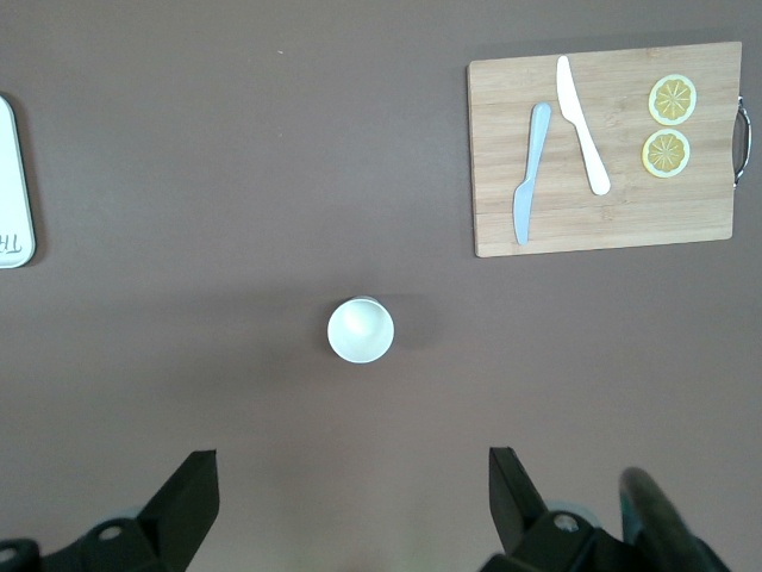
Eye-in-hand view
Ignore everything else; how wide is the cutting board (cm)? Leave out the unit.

32.9

